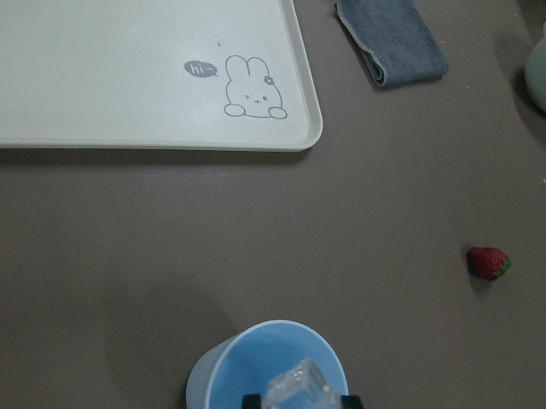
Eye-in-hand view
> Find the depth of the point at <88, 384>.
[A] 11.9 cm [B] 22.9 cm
B
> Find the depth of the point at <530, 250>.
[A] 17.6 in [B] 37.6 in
A
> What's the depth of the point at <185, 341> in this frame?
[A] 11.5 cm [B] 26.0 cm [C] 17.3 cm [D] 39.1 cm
B
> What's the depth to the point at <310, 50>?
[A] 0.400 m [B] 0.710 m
A
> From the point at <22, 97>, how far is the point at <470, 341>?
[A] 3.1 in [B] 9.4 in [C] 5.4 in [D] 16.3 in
D
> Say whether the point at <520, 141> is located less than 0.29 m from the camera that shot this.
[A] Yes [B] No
B
